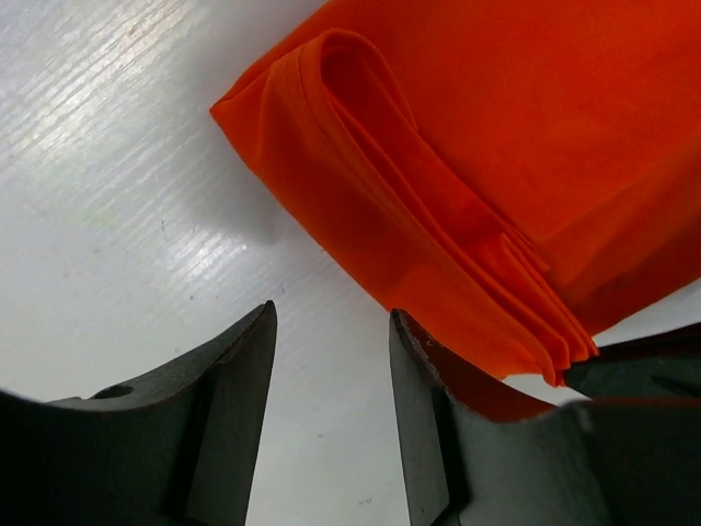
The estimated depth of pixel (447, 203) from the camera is 0.165 m.
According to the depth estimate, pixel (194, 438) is 0.074 m from the camera.
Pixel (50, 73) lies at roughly 0.128 m from the camera.
